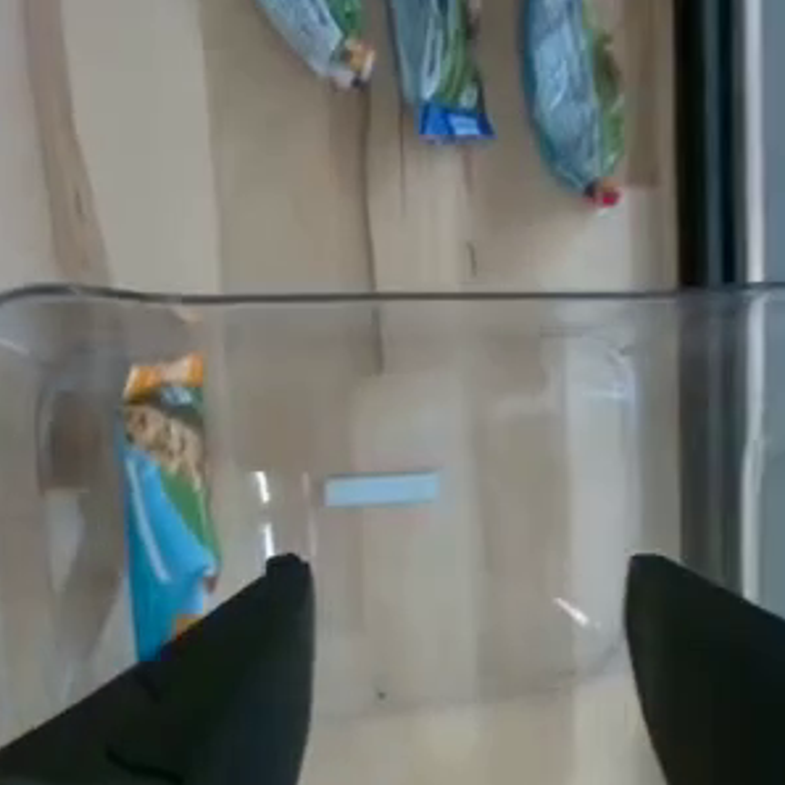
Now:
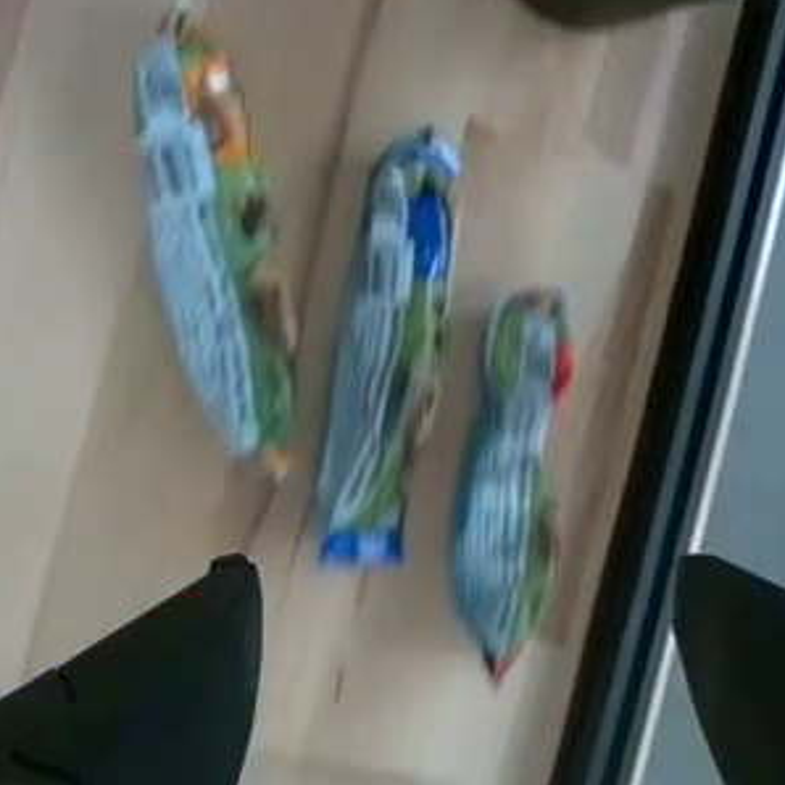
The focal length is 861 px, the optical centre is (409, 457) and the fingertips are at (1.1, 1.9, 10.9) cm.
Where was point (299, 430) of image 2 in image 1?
[372, 27]
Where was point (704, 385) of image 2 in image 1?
out of view
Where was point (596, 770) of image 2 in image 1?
[714, 242]
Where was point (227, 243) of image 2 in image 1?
out of view
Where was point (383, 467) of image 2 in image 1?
[449, 38]
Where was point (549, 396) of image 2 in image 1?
out of view
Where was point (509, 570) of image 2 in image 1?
[585, 110]
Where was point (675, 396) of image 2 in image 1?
out of view
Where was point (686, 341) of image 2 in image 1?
out of view
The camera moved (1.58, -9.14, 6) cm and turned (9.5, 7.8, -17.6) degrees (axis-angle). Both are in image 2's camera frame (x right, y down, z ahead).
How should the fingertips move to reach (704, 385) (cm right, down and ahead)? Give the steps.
Match in image 1: out of view, so can't triangulate
Depth ≈ 30.9 cm
Right of the camera = (x − centre x) × depth / focal length = (704 − 409) × 30.9 / 861 = 10.6 cm
Down from the camera = (y − centre y) × depth / focal length = (385 − 457) × 30.9 / 861 = -2.6 cm
From the fingertips = (right, down, depth) − fingertips = (10.6, -2.6, 30.9) − (1.1, 1.9, 10.9) = (9.5, -4.5, 20.0) cm
Between the fingers? no
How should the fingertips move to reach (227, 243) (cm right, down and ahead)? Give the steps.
Match in image 1: out of view, so can't triangulate
Depth ≈ 23.1 cm
Right of the camera = (x − centre x) × depth / focal length = (227 − 409) × 23.1 / 861 = -4.9 cm
Down from the camera = (y − centre y) × depth / focal length = (243 − 457) × 23.1 / 861 = -5.7 cm
From the fingertips = (right, down, depth) − fingertips = (-4.9, -5.7, 23.1) − (1.1, 1.9, 10.9) = (-6.0, -7.6, 12.2) cm
Between the fingers? no
